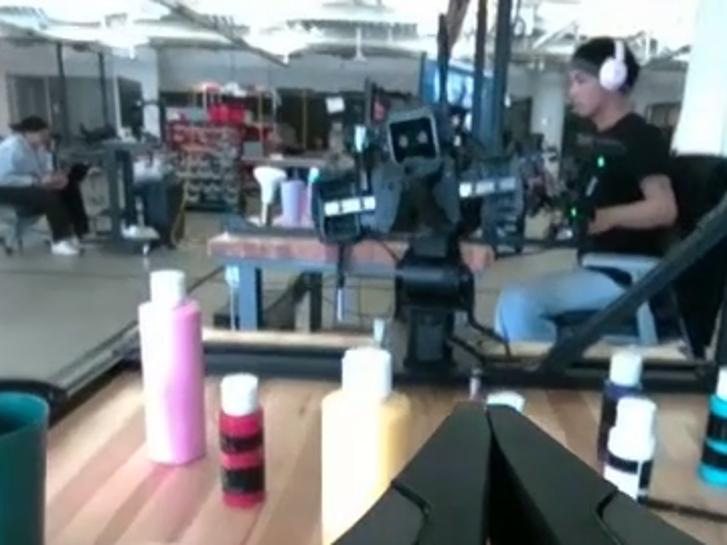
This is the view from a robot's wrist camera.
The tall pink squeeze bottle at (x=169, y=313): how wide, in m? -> about 0.047 metres
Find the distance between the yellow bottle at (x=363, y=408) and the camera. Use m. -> about 0.359 metres
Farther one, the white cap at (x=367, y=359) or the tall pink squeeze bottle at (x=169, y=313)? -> the tall pink squeeze bottle
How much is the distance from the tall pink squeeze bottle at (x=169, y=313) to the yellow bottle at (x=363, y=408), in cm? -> about 25.8 centimetres
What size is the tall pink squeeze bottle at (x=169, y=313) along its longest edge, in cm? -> about 16.9 centimetres
